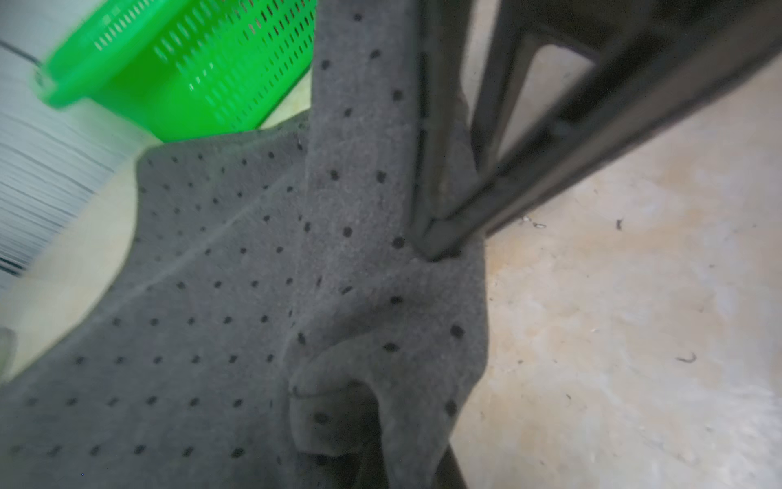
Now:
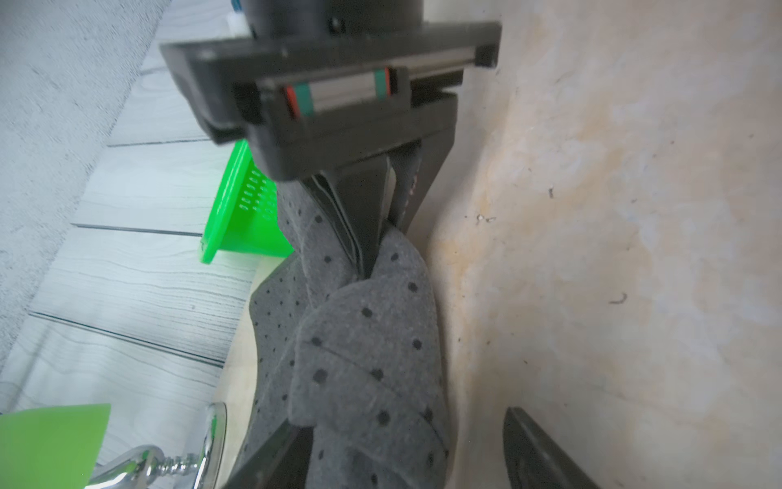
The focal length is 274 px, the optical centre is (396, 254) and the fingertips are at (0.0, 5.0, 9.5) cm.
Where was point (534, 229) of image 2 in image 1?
[595, 255]
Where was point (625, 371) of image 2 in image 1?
[688, 433]
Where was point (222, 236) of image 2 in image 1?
[107, 81]
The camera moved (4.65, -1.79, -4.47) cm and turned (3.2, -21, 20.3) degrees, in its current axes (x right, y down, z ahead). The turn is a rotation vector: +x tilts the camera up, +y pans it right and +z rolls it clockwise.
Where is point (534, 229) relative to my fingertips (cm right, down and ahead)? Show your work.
Match in image 1: (595, 255)
Lens distortion: small
Without the rotation = (595, 255) rotated by (-3.2, 21, -20.3) degrees = (794, 150)
Parallax in x = 794 - 534 = 260 px
Pixels from centre = 794 - 396 = 398 px
Depth = (focal length × move right - pixels from centre × move ahead) / parallax = (274 × 4.65 - 398 × (-4.47)) / 260 = (1274.1 - (-1779.06)) / 260 = 3053.16 / 260 = 11.7 cm
Right of the camera = (x - centre x) × depth / focal length = (534 - 396) × 11.7 / 274 = 5.9 cm
Down from the camera = (y - centre y) × depth / focal length = (229 - 254) × 11.7 / 274 = -1.1 cm
From the fingertips = (right, down, depth) - fingertips = (5.9, -1.1, 11.7) - (0.0, 5.0, 9.5) = (5.9, -6.1, 2.2) cm
Is that point where the fingertips would close? no
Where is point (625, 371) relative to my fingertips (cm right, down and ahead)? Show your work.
Match in image 1: (688, 433)
Lens distortion: small
Without the rotation = (688, 433) rotated by (-3.2, 21, -20.3) degrees = (1233, 382)
Parallax in x = 1233 - 625 = 608 px
Pixels from centre = 1233 - 396 = 837 px
Depth = (focal length × move right - pixels from centre × move ahead) / parallax = (274 × 4.65 - 837 × (-4.47)) / 608 = (1274.1 - (-3741.39)) / 608 = 5015.49 / 608 = 8.2 cm
Right of the camera ≈ 6.9 cm
Down from the camera ≈ 3.3 cm
From the fingertips = (right, down, depth) - fingertips = (6.9, 3.3, 8.2) - (0.0, 5.0, 9.5) = (6.9, -1.7, -1.3) cm
Is that point where the fingertips would close? no
